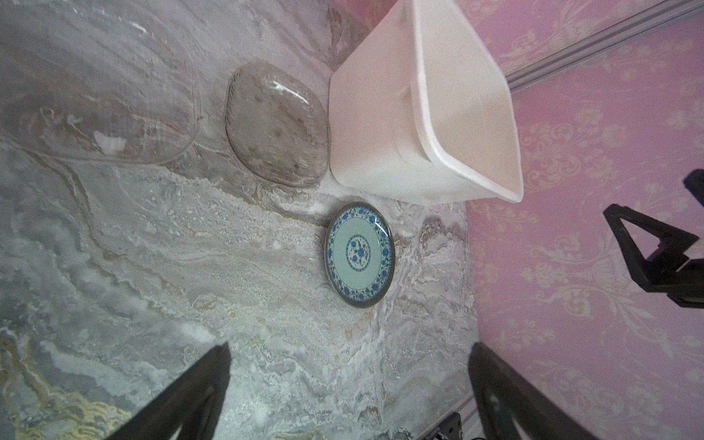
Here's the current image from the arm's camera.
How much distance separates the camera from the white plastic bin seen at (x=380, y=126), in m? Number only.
0.293
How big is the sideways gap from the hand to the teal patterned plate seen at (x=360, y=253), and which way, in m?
right by 0.021
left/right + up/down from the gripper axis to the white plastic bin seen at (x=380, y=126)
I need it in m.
right by 0.041 and up by 0.046
